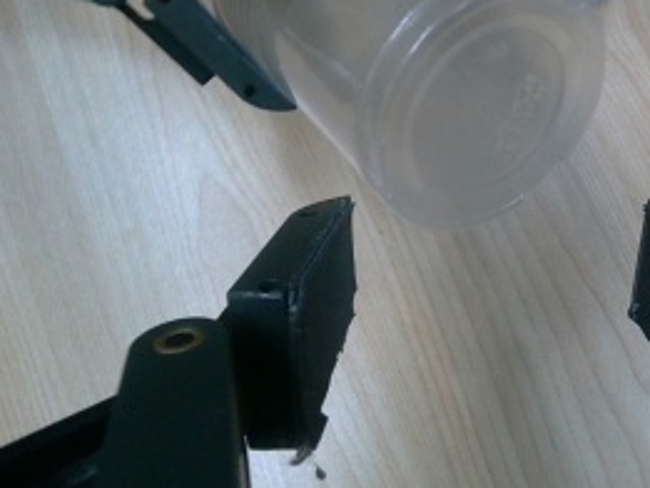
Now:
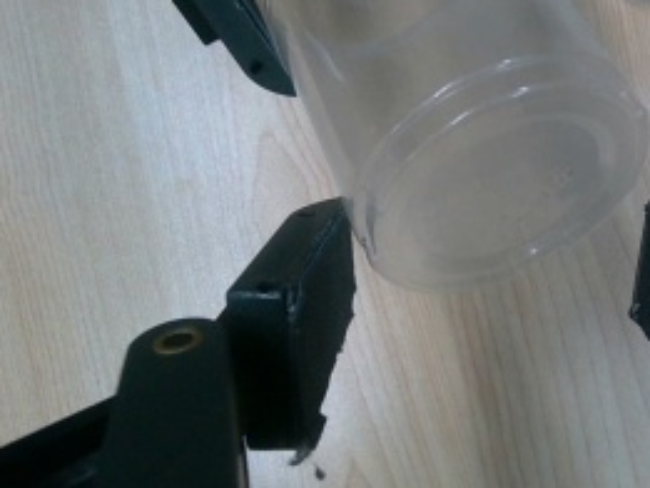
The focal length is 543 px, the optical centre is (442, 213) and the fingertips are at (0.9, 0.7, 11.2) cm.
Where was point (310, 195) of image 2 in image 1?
[255, 231]
